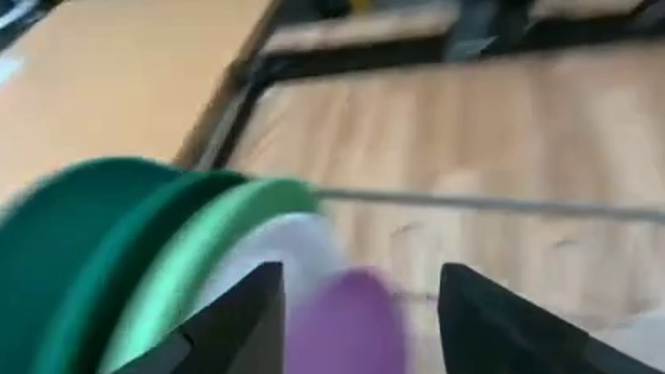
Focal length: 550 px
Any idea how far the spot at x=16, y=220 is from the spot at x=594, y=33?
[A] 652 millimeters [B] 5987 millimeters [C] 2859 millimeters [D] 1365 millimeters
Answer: A
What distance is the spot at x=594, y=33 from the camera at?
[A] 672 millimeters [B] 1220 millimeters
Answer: A
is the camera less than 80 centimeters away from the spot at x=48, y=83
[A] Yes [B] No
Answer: B
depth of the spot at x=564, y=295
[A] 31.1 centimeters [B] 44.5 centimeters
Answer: B
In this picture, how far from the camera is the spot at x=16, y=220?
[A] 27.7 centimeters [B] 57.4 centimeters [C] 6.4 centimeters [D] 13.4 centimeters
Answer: A
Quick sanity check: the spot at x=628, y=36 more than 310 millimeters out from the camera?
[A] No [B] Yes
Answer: B
